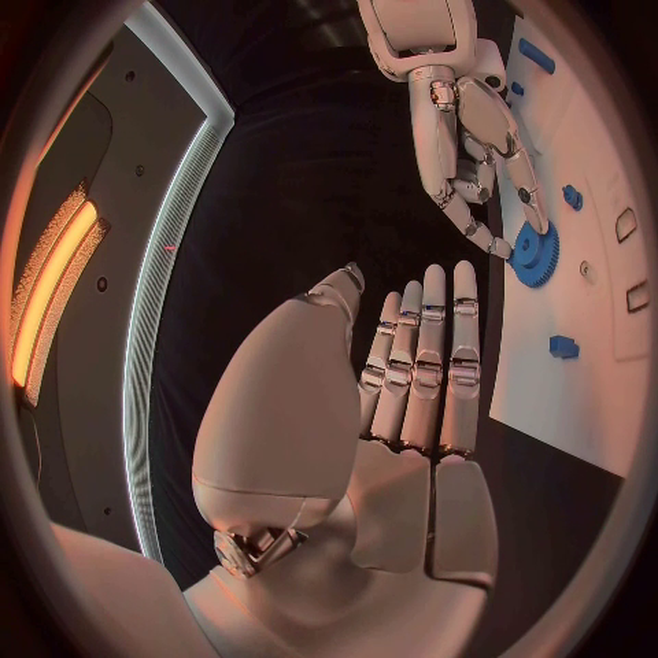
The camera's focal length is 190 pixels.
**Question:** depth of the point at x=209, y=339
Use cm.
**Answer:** 80.6 centimeters

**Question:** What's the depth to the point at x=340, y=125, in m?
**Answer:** 0.720 meters

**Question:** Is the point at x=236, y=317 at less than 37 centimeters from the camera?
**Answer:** nope

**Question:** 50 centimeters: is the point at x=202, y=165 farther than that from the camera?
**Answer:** yep

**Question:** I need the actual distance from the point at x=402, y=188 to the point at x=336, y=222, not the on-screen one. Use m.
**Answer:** 0.275 meters

